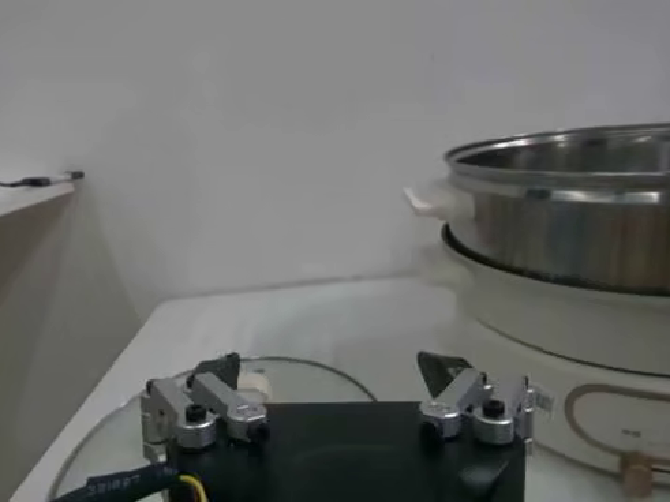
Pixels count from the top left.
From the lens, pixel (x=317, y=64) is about 0.639 metres away.
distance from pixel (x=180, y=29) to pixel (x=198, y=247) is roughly 0.318 metres
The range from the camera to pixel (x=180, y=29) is 0.615 metres.
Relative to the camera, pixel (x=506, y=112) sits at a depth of 0.673 metres.
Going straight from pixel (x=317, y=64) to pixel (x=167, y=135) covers 0.244 metres.
